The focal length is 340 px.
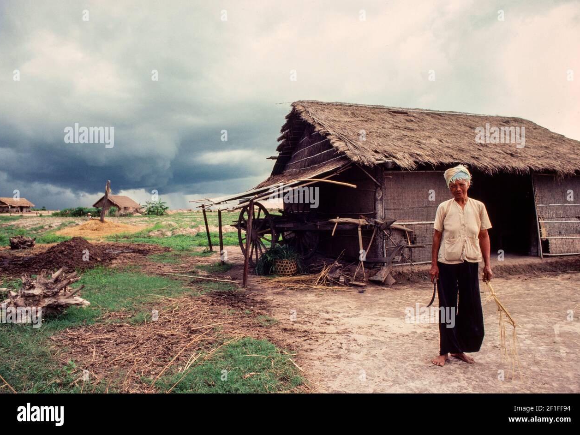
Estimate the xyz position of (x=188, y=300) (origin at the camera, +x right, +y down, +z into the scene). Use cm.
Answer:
(-199, 163, 673)

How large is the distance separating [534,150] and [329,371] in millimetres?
11258

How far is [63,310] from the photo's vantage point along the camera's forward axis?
5362 mm

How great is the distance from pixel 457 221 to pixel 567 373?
1.84m

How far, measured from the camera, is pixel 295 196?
11084 mm

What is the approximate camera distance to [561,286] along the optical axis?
7826 mm

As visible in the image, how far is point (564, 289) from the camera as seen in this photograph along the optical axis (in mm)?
7477

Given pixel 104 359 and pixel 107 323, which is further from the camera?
pixel 107 323

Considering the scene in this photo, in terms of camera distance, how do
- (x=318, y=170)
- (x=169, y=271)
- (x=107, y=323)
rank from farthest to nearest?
(x=169, y=271)
(x=318, y=170)
(x=107, y=323)

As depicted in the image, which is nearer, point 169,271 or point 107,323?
point 107,323

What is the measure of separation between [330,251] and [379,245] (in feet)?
8.25

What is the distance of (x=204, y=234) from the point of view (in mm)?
22583

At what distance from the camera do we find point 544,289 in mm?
7459

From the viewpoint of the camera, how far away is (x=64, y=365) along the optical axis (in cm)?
373

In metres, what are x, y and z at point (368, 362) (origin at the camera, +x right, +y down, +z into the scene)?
(0.88, 1.63, 3.83)

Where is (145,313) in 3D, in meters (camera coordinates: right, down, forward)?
(-2.43, 1.62, 5.77)

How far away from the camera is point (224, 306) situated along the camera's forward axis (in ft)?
20.8

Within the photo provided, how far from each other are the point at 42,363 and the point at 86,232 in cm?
2103

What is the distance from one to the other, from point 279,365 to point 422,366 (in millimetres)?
1537

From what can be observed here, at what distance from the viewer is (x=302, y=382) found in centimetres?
332

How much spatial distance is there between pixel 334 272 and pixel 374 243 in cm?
136

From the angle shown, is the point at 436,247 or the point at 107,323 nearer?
the point at 436,247
